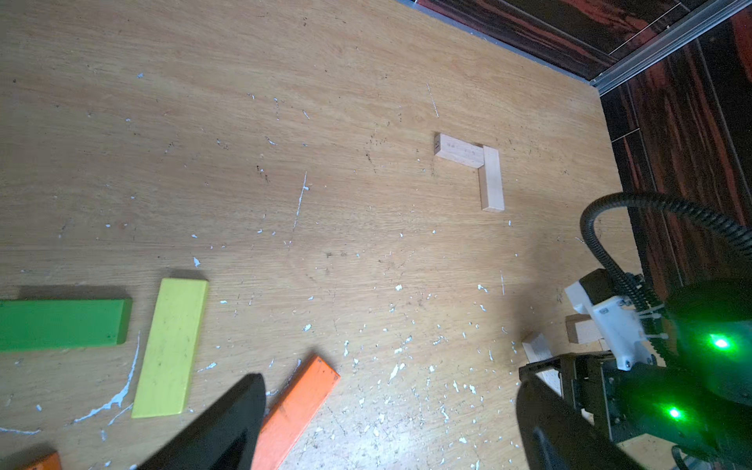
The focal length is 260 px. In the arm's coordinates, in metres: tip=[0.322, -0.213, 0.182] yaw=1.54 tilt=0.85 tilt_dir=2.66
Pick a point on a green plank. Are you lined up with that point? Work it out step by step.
Green plank: at (95, 330)
Where the gripper would land, going straight down: (301, 344)
Error right in the image ~ -0.140 m
Error up in the image ~ 0.016 m
Image right, in the arm's axes = (cos(yaw), sin(yaw)) = (cos(1.54), sin(1.54)) = (0.031, 1.000)
Image up, in the arm's axes = (-sin(yaw), cos(yaw)) = (-1.000, 0.031)
Move = error right * image right + error up * image up = -0.140 * (0.031, 1.000) + 0.016 * (-1.000, 0.031) = (-0.020, -0.140) m
Target = tip + move = (0.322, -0.213) + (-0.020, -0.140) = (0.302, -0.353) m
Distance to move = sqrt((-0.020)**2 + (-0.140)**2) = 0.141 m
Lined up (within 0.02 m)? 0.141 >= 0.02, so no
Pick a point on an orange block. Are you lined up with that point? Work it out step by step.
Orange block: at (306, 394)
Where the gripper would land, going straight down: (301, 344)
Error right in the image ~ 0.005 m
Error up in the image ~ -0.037 m
Image right, in the arm's axes = (cos(yaw), sin(yaw)) = (cos(1.54), sin(1.54)) = (0.031, 1.000)
Image up, in the arm's axes = (-sin(yaw), cos(yaw)) = (-1.000, 0.031)
Move = error right * image right + error up * image up = 0.005 * (0.031, 1.000) + (-0.037) * (-1.000, 0.031) = (0.037, 0.004) m
Target = tip + move = (0.322, -0.213) + (0.037, 0.004) = (0.359, -0.209) m
Distance to move = sqrt(0.037**2 + 0.004**2) = 0.037 m
Lined up (within 0.02 m)? 0.037 >= 0.02, so no
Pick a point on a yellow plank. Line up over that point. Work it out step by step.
Yellow plank: at (181, 299)
Where the gripper would land, going straight down: (301, 344)
Error right in the image ~ -0.095 m
Error up in the image ~ 0.035 m
Image right, in the arm's axes = (cos(yaw), sin(yaw)) = (cos(1.54), sin(1.54)) = (0.031, 1.000)
Image up, in the arm's axes = (-sin(yaw), cos(yaw)) = (-1.000, 0.031)
Move = error right * image right + error up * image up = -0.095 * (0.031, 1.000) + 0.035 * (-1.000, 0.031) = (-0.038, -0.094) m
Target = tip + move = (0.322, -0.213) + (-0.038, -0.094) = (0.284, -0.307) m
Distance to move = sqrt((-0.038)**2 + (-0.094)**2) = 0.101 m
Lined up before the move (within 0.02 m)? 0.101 >= 0.02, so no
